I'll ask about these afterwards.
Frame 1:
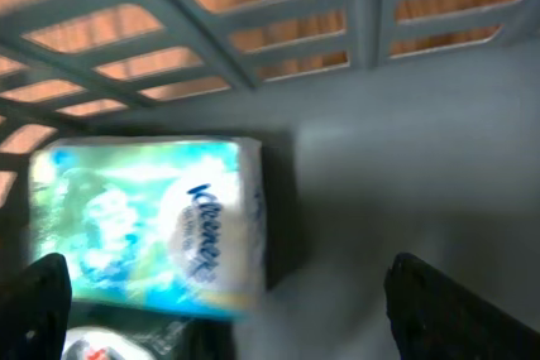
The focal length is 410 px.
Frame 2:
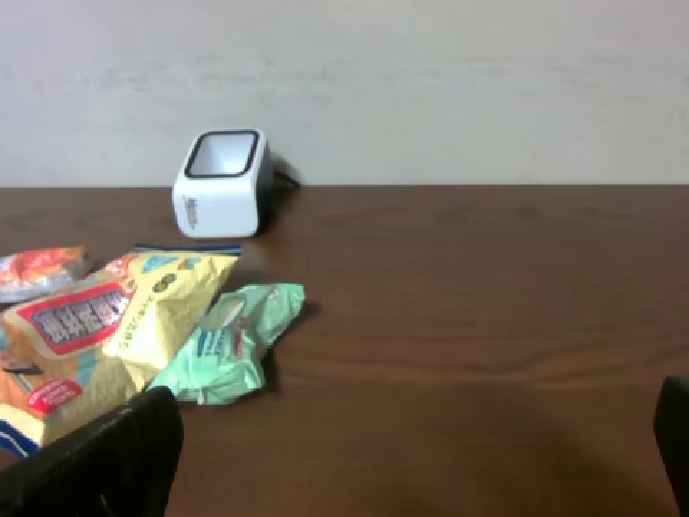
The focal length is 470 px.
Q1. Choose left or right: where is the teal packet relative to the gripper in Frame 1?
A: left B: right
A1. A

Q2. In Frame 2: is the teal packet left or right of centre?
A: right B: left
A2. B

